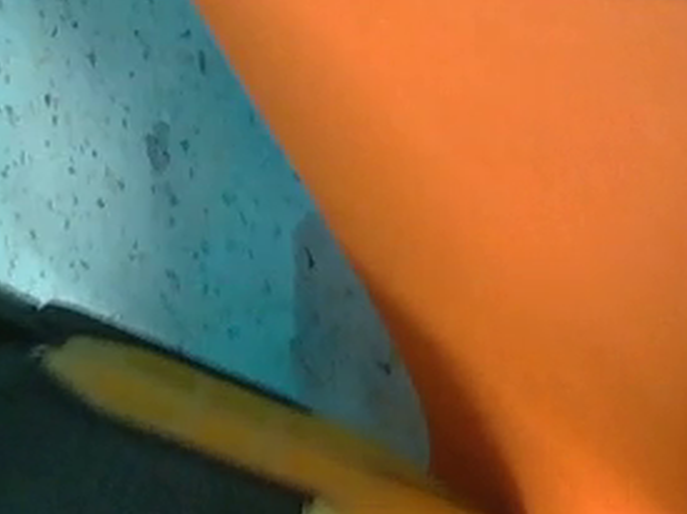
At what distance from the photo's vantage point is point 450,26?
122 mm

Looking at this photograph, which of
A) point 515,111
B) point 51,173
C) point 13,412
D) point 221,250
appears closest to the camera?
point 13,412

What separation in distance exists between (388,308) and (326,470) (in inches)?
1.28

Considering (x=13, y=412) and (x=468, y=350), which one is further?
(x=468, y=350)

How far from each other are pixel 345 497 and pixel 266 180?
67 mm

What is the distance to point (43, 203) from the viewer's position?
0.710ft

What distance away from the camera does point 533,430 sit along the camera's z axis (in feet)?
0.41

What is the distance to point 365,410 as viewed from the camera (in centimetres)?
14.8

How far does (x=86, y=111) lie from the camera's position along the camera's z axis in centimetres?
19.9

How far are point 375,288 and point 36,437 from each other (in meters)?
0.06

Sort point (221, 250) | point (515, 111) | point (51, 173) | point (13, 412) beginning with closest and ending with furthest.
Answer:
point (13, 412) < point (515, 111) < point (221, 250) < point (51, 173)

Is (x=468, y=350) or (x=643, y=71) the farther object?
(x=468, y=350)

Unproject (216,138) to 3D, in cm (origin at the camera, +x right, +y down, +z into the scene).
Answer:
(-2.0, -1.9, 16.8)

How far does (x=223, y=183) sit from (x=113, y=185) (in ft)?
0.12

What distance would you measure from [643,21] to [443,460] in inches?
2.56

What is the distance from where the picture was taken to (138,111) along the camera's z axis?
0.607 feet

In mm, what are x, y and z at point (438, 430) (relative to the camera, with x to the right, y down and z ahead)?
(13, 24, 136)

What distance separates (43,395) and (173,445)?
13 mm

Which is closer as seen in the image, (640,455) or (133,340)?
(640,455)

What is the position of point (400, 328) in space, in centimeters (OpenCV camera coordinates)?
(0.8, 1.0, 13.8)

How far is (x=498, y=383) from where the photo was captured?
0.13 metres

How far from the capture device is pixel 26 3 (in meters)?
0.21

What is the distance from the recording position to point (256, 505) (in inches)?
3.91
